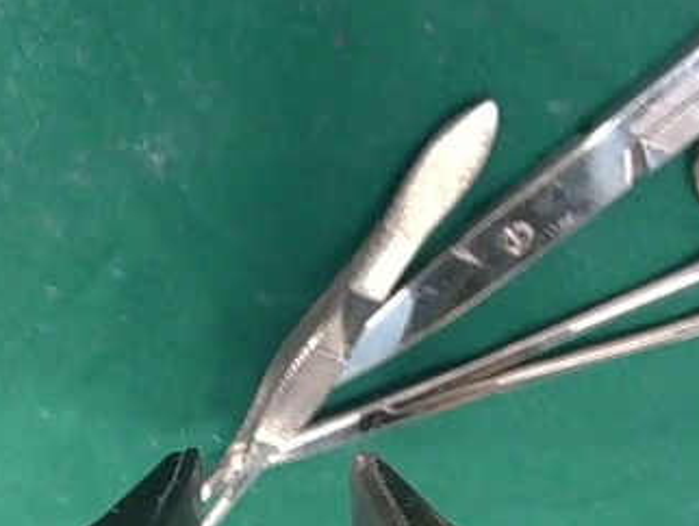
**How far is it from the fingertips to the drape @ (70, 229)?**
0.055 m

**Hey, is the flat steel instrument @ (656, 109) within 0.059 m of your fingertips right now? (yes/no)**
no

